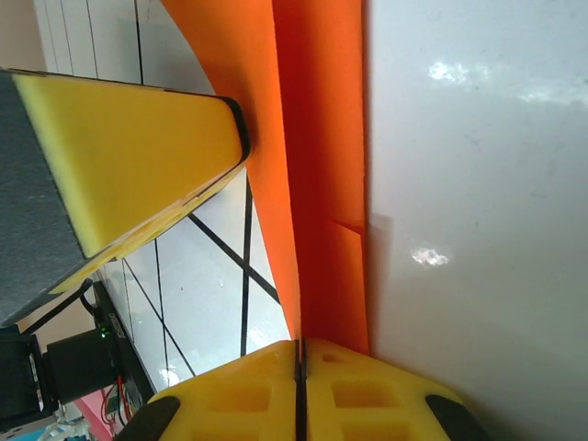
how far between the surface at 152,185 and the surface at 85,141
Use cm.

I'd say 1.3 cm.

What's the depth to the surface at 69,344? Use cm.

36.0 cm from the camera.

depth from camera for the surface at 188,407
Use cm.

Estimated at 6.1 cm.

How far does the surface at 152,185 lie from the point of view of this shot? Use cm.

The depth is 7.0 cm.

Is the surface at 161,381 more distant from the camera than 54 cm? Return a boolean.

false

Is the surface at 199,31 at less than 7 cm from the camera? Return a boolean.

false

